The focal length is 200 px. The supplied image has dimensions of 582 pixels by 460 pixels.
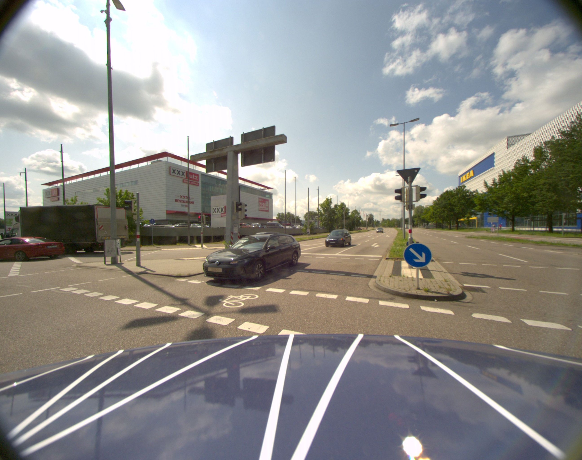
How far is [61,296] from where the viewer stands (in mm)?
5802

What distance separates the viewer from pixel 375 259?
42.0 feet

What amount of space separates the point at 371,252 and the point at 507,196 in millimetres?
44225

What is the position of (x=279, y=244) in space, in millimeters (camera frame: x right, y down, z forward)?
(-495, 478, 8119)

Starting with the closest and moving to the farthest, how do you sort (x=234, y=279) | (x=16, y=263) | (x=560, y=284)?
(x=234, y=279)
(x=560, y=284)
(x=16, y=263)

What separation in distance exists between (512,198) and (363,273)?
49236 millimetres

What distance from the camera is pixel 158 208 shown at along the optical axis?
76.4 m

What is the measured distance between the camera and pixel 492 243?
23354 millimetres

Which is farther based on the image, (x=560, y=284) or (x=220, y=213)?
(x=220, y=213)

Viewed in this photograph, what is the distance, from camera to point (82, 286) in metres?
6.81

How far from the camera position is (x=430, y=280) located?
4.73 metres

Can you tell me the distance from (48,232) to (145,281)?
15442mm

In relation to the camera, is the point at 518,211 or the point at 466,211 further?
the point at 466,211

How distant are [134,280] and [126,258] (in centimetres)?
824

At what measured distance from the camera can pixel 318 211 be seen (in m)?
58.4

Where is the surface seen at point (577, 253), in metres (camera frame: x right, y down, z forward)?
(21.58, 1.64, 15.43)

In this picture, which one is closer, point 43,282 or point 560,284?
point 560,284

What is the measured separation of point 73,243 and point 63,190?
44.7ft

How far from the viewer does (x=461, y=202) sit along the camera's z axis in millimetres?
68816

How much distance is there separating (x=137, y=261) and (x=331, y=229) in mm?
50234

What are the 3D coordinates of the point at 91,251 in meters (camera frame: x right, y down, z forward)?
(-15.84, 1.52, 16.14)

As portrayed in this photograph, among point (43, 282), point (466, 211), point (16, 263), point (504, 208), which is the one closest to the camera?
point (43, 282)

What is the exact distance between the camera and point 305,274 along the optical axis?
30.2 feet
